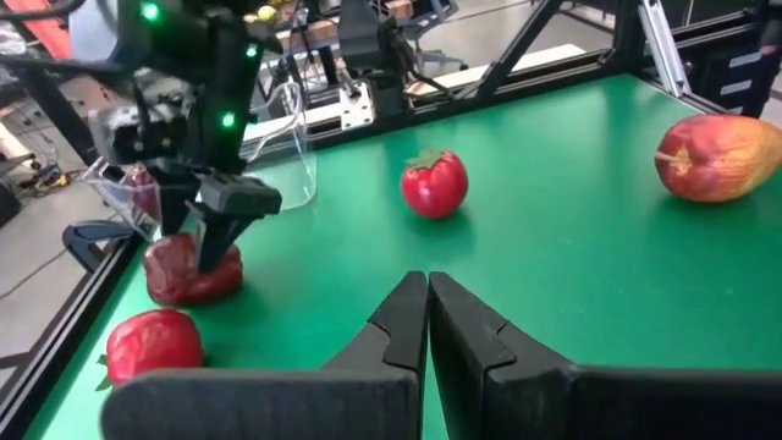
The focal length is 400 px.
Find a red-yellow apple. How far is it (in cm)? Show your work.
Pixel: (717, 158)
Edges: (718, 115), (718, 201)
Size in the image = 201 − 115 = 86 px
Real size ≈ 6.9 cm
Distance from the camera = focal length × real size / size in the image = 400 × 6.9 / 86 = 32.1 cm
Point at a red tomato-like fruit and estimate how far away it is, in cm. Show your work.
Pixel: (435, 185)
Edges: (434, 150), (434, 218)
Size in the image = 218 − 150 = 68 px
Real size ≈ 6.6 cm
Distance from the camera = focal length × real size / size in the image = 400 × 6.6 / 68 = 38.8 cm
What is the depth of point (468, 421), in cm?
6.9
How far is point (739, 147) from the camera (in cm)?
30.1
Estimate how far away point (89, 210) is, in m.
2.745
